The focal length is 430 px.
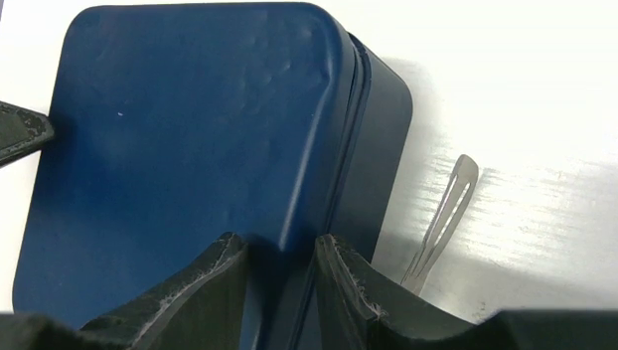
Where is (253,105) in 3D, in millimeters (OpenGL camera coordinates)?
(-19, 24, -151)

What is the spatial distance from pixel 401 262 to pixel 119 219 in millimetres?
127

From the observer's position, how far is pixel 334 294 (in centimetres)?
10.1

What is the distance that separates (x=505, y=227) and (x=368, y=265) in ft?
0.301

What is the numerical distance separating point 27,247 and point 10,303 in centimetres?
18.3

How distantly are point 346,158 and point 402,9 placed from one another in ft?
0.311

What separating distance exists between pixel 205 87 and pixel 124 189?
0.062 metres

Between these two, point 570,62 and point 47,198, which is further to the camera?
point 47,198

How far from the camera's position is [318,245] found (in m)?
0.134

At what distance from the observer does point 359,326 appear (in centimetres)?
7.4

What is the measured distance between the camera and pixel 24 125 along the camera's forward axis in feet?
0.676

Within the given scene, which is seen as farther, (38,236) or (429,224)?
(38,236)

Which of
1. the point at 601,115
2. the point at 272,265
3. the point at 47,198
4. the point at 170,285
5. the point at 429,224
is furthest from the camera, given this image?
the point at 47,198

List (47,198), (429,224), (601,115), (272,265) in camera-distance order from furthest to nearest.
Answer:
(47,198) → (429,224) → (601,115) → (272,265)

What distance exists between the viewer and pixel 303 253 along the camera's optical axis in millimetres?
144

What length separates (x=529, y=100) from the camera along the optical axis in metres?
0.175

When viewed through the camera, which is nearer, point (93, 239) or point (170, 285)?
point (170, 285)

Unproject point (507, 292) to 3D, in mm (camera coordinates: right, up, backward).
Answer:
(78, -46, -171)

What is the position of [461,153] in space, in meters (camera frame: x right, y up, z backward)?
(0.064, 0.009, -0.185)

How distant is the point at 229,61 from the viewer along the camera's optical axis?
0.160 m

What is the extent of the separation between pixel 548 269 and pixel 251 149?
120 millimetres

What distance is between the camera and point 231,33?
0.527ft

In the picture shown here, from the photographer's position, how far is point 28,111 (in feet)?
0.685
